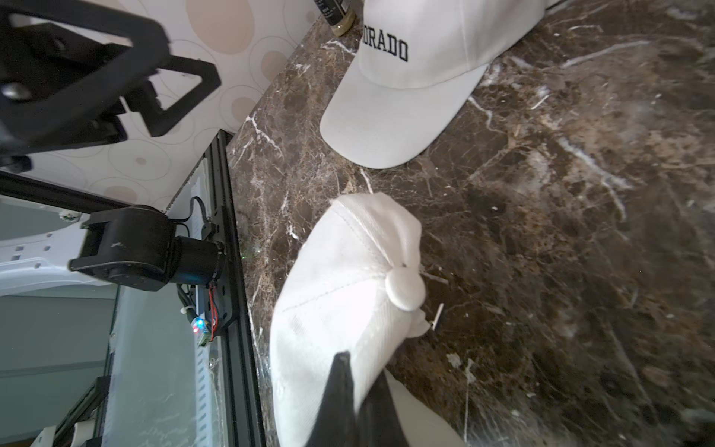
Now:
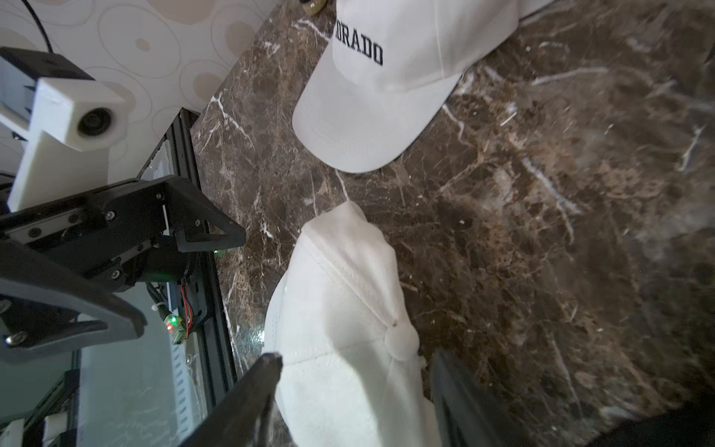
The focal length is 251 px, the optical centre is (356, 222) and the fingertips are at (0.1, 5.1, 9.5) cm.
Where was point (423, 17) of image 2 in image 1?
[448, 9]
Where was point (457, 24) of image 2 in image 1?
[482, 12]
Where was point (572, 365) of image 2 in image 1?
[638, 359]
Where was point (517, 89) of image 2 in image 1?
[548, 73]
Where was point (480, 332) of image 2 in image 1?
[522, 324]
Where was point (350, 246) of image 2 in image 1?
[378, 205]
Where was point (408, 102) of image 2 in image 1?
[434, 96]
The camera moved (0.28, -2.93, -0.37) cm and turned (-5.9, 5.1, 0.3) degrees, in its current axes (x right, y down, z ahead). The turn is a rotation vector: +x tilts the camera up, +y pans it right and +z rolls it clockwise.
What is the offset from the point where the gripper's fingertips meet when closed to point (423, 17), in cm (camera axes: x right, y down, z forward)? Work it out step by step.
In image 1: (448, 9)
Lens distortion: small
With the camera's turn undone = (448, 9) rotated by (5.9, -5.1, -0.3) degrees = (430, -33)
Disparity in y = -33 - 17 = -50 px
Pixels from centre = -33 - 222 = -255 px
Depth = (focal length * move down - pixels from centre * move ahead) / disparity = (251 * (-2.93) - (-255) * (-0.37)) / (-50) = (-735.43 - 94.35) / (-50) = -829.78 / (-50) = 16.6 cm
Right of the camera ≈ 4.5 cm
Down from the camera ≈ -12.7 cm
From the fingertips = (right, down, depth) - fingertips = (4.5, -12.7, 16.6) - (0.1, 5.1, 9.5) = (4.4, -17.8, 7.1) cm
Would the fingertips close on that exact spot? no
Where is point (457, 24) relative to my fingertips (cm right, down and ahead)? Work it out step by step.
In image 1: (482, 12)
Lens distortion: small
With the camera's turn undone = (482, 12) rotated by (5.9, -5.1, -0.3) degrees = (465, -26)
Disparity in y = -26 - 24 = -50 px
Pixels from centre = -26 - 222 = -248 px
Depth = (focal length * move down - pixels from centre * move ahead) / disparity = (251 * (-2.93) - (-248) * (-0.37)) / (-50) = (-735.43 - 91.76) / (-50) = -827.19 / (-50) = 16.5 cm
Right of the camera ≈ 6.7 cm
Down from the camera ≈ -12.2 cm
From the fingertips = (right, down, depth) - fingertips = (6.7, -12.2, 16.5) - (0.1, 5.1, 9.5) = (6.6, -17.3, 7.0) cm
Would the fingertips close on that exact spot? no
